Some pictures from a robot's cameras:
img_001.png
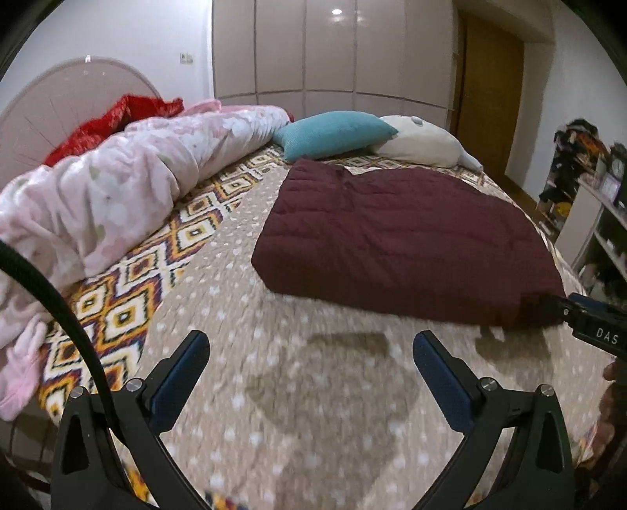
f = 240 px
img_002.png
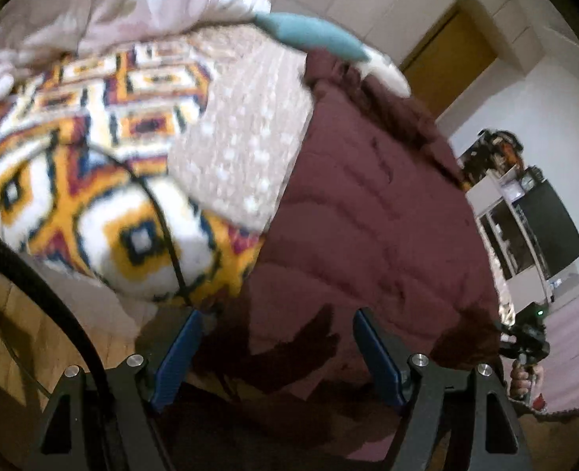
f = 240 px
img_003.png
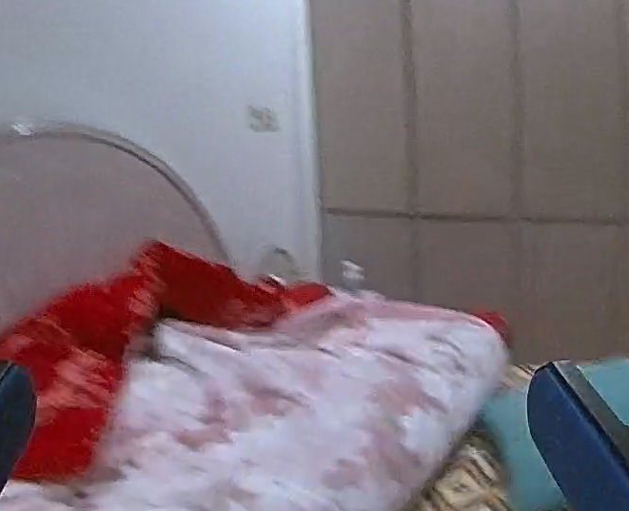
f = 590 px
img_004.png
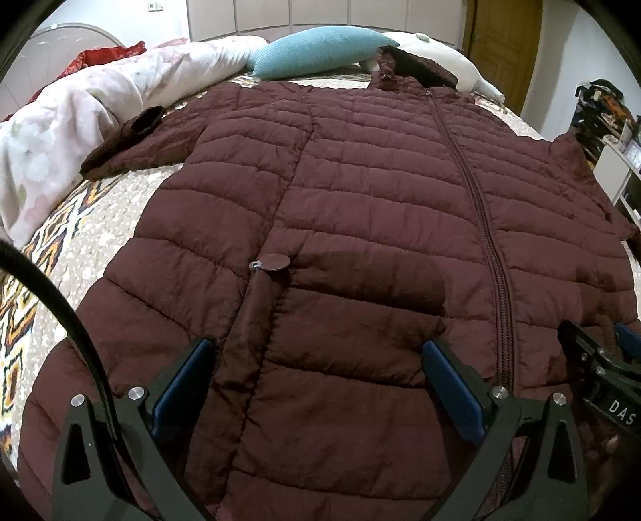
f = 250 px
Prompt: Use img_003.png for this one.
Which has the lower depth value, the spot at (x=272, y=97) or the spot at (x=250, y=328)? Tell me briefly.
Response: The spot at (x=250, y=328) is closer.

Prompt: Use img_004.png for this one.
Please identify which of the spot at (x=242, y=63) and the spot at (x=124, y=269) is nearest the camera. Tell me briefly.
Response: Going with the spot at (x=124, y=269).

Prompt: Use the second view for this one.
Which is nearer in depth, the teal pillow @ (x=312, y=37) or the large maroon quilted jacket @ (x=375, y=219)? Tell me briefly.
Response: The closer one is the large maroon quilted jacket.

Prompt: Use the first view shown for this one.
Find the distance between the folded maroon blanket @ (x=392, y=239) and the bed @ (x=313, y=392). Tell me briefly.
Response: About 19.7 centimetres, straight-line.

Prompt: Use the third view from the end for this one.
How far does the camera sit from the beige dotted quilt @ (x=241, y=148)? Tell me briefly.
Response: About 21.2 centimetres from the camera.

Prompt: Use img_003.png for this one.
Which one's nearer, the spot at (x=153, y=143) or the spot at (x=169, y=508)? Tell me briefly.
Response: The spot at (x=169, y=508) is closer to the camera.

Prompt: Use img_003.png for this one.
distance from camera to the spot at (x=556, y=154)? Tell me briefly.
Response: I'd say 204.6 centimetres.

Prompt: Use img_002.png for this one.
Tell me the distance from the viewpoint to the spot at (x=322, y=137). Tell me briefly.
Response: Approximately 25.2 centimetres.

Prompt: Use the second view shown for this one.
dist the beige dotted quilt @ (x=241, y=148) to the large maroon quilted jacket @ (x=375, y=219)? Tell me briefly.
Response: I get 14.5 centimetres.

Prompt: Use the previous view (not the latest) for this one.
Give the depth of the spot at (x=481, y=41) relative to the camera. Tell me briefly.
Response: I'd estimate 204.7 centimetres.

